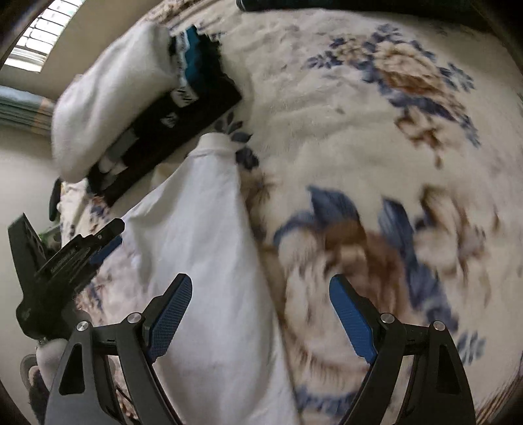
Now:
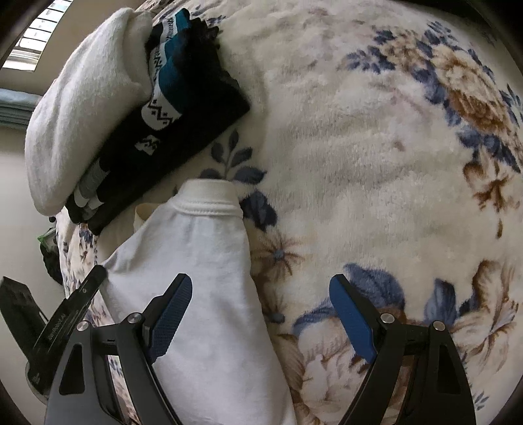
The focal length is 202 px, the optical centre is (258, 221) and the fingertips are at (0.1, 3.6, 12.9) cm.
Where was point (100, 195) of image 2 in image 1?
[125, 160]
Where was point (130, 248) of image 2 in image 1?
[155, 194]
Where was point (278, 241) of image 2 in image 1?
[259, 178]
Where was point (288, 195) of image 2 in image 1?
[266, 147]
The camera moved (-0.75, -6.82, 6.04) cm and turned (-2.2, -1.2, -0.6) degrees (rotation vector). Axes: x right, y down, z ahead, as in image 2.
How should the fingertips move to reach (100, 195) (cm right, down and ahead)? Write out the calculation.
Same point in image 1: (125, 160)
Lens distortion: too large to triangulate
Depth ≈ 17.6 cm
Right of the camera ≈ -18.0 cm
Down from the camera ≈ -3.0 cm
Offset = (right, down, depth) - fingertips = (-18.0, -3.0, 17.6) - (0.1, 3.6, 12.9) = (-18.1, -6.6, 4.7) cm
Is that point where the fingertips would close? no
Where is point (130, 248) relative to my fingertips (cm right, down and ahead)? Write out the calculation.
Same point in image 1: (155, 194)
Lens distortion: too large to triangulate
Depth ≈ 17.9 cm
Right of the camera ≈ -13.4 cm
Down from the camera ≈ 2.8 cm
Offset = (right, down, depth) - fingertips = (-13.4, 2.8, 17.9) - (0.1, 3.6, 12.9) = (-13.5, -0.8, 5.0) cm
Is that point where the fingertips would close? no
